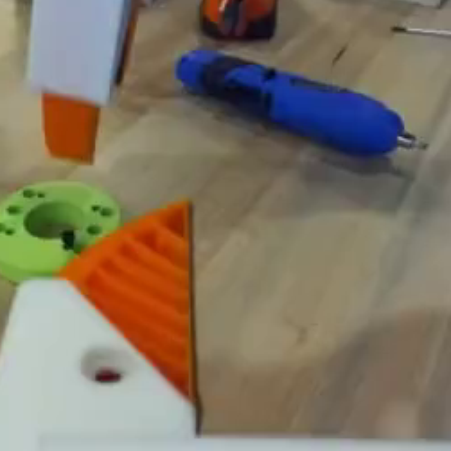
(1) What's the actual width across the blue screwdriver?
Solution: About 1.7in.
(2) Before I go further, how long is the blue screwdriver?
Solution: About 8.8in.
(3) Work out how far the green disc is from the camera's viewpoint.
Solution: About 17.3in.
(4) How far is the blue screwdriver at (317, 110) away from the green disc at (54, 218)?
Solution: About 8.7in.
